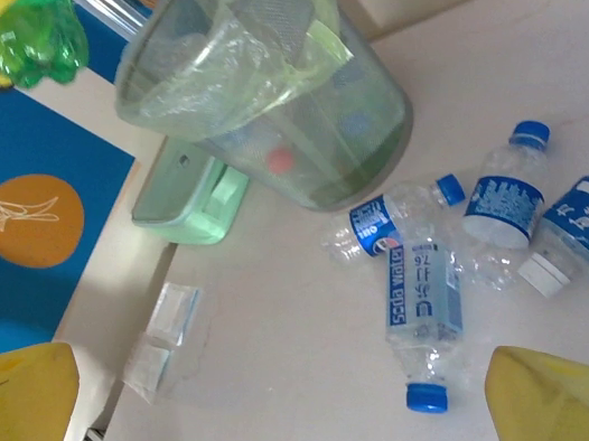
Check: the spot at <169, 119> nearer than 7 inches to camera?
1) Yes
2) No
2
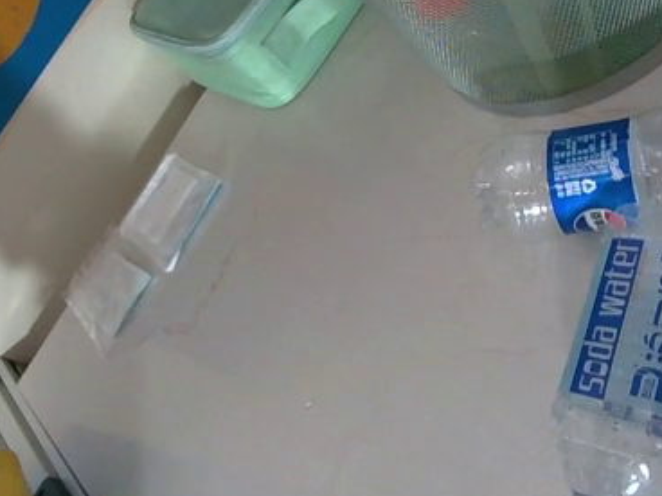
Check: the spot at <112, 177> nearer than 10 inches to camera?
1) Yes
2) No
2
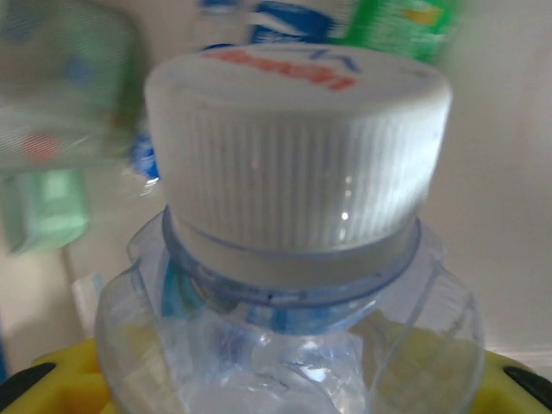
Check: the spot at <471, 156> nearer than 4 inches to camera?
1) Yes
2) No
2
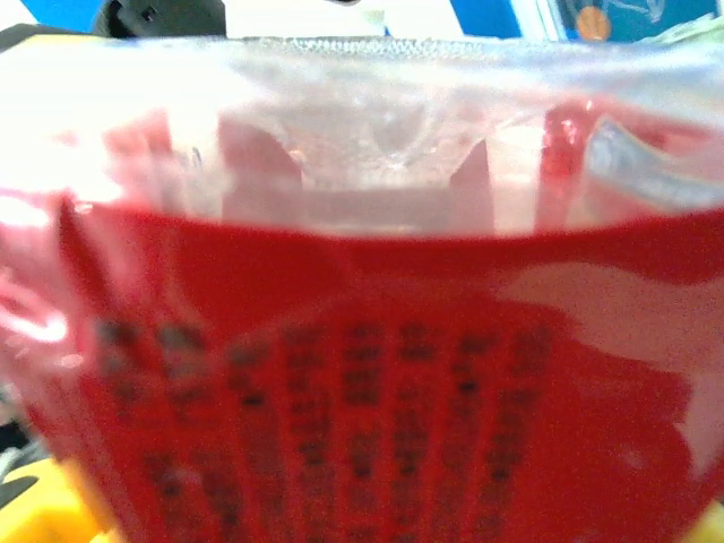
Check: the spot at <119, 22> nearer than 5 inches to camera?
1) No
2) Yes
1
